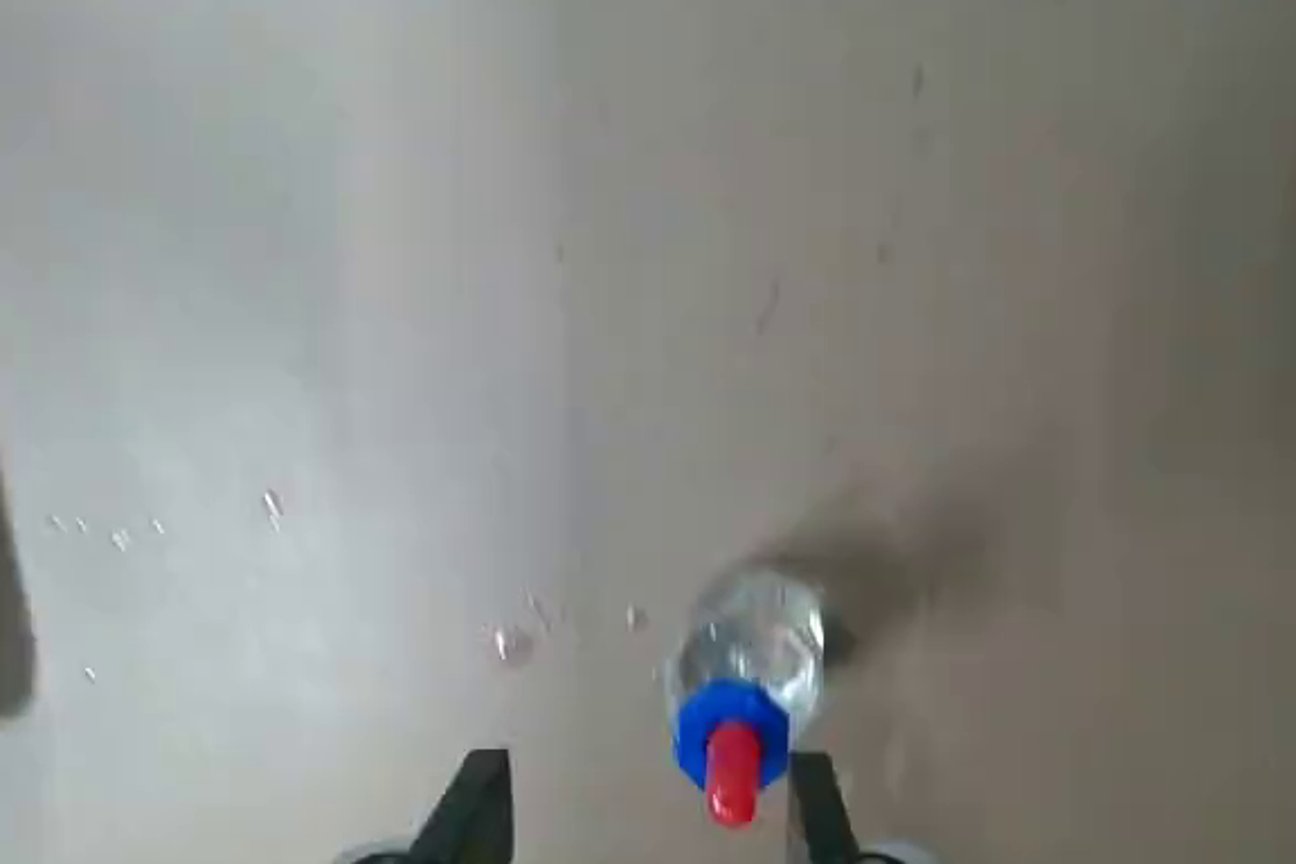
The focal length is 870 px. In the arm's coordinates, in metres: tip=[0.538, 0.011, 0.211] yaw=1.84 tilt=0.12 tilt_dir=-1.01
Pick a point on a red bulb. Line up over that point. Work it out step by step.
Red bulb: at (734, 750)
Going straight down, the gripper lands at: (741, 539)
Offset right in the picture: about 0.007 m
Offset up in the picture: about -0.035 m
Picture right, in the arm's axes = (cos(yaw), sin(yaw)) = (cos(1.84), sin(1.84)) = (-0.266, 0.964)
Picture up, in the arm's axes = (-sin(yaw), cos(yaw)) = (-0.964, -0.266)
Move = offset right * picture right + offset up * picture up = 0.007 * (-0.266, 0.964) + (-0.035) * (-0.964, -0.266) = (0.032, 0.016) m
Target = tip + move = (0.538, 0.011) + (0.032, 0.016) = (0.570, 0.027) m
Length of the move = sqrt(0.032^2 + 0.016^2) = 0.036 m
Lined up already (within 0.02 m)? 0.036 >= 0.02, so no
